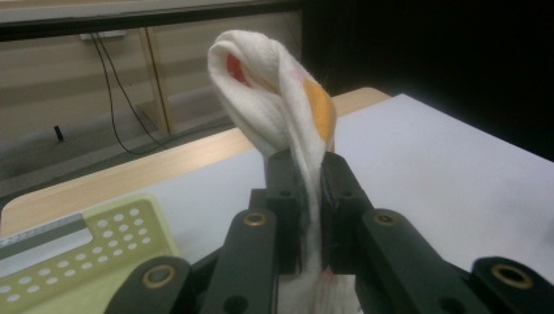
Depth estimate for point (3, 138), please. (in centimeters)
113.4 cm.
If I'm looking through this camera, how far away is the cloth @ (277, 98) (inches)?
4.6 in.
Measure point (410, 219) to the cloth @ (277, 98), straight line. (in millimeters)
352 mm.
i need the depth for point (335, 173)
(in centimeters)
9.0 cm.
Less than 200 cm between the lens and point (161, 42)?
Yes.
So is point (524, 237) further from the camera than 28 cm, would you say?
Yes.
